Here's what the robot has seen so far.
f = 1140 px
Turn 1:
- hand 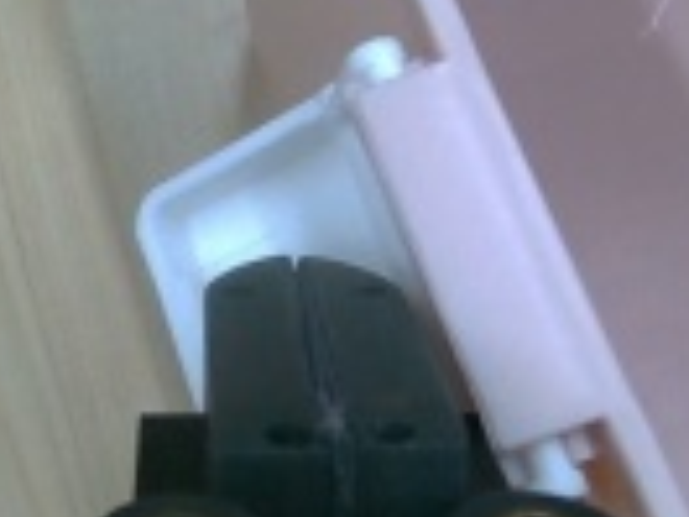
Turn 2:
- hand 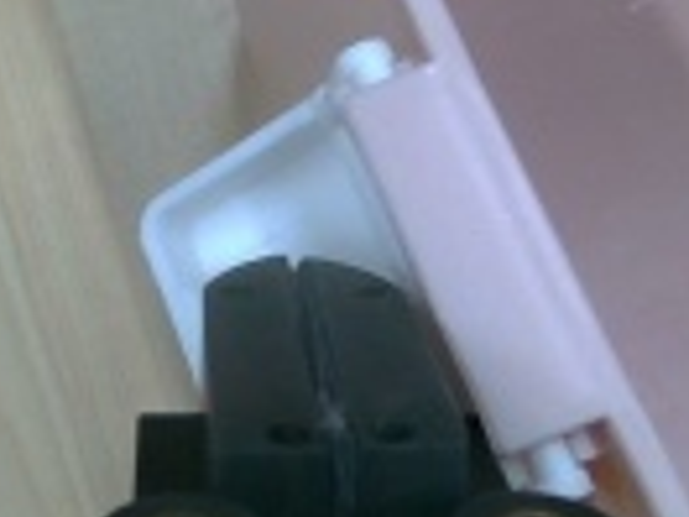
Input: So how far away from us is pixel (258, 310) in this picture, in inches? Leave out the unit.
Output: 3.8
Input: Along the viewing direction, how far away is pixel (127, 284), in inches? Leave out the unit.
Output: 8.8
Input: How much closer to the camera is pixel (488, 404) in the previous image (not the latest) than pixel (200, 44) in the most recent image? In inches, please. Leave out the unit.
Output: 6.2
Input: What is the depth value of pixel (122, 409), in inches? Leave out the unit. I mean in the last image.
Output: 8.5
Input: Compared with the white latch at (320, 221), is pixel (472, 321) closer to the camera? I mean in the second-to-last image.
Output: Yes.
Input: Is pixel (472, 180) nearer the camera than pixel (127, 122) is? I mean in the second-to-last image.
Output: Yes.
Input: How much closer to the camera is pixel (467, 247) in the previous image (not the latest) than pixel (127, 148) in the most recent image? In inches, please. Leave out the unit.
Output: 5.8
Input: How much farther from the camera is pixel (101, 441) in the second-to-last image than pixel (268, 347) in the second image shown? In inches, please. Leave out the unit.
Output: 4.7
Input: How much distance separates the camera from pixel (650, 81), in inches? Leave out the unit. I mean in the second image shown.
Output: 9.3
